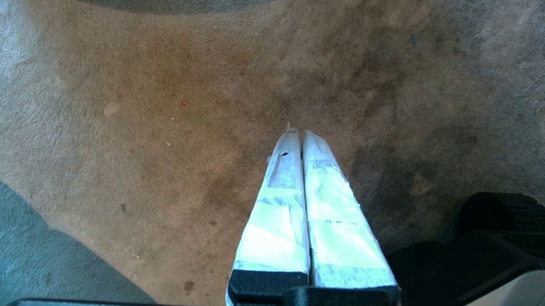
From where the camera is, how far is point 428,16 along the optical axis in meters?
0.471

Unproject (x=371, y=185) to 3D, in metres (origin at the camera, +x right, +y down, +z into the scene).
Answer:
(0.169, 0.056, 0.526)

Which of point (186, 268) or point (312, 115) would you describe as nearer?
point (312, 115)

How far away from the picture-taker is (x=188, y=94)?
50.2cm

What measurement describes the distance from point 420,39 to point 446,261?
329 millimetres

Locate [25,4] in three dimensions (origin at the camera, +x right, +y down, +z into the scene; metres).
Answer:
(-0.389, -0.234, 0.482)

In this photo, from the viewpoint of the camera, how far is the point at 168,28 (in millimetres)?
483

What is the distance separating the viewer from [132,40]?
0.488 meters

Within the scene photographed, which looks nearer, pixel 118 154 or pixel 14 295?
pixel 118 154

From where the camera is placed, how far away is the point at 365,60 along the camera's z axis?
486mm

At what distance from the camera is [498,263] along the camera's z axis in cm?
29.4

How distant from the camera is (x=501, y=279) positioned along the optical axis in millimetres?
282

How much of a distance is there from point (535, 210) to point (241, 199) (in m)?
0.433

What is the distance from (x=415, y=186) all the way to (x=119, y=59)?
21.08 inches

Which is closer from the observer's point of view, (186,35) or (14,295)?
(186,35)

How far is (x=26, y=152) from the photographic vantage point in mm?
528

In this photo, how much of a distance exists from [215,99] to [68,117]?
0.251 metres

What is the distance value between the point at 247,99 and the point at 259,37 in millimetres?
98

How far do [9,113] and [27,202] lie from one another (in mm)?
160

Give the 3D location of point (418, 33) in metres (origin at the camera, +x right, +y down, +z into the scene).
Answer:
(0.225, -0.184, 0.476)

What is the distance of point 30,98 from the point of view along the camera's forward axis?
1.673 ft
